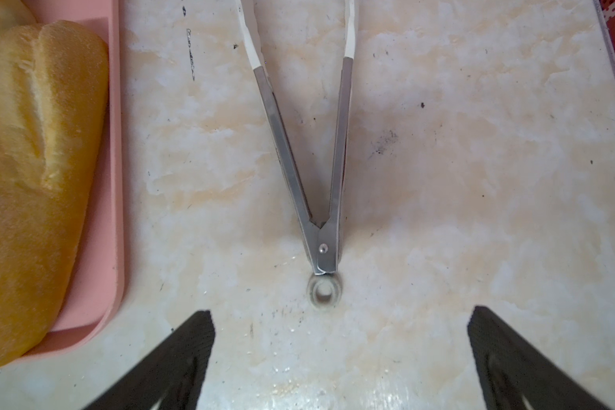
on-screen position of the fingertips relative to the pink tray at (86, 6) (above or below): Below
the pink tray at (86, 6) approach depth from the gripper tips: 17.7 cm
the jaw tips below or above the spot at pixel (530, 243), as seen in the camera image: Below
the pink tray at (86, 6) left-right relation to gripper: Left
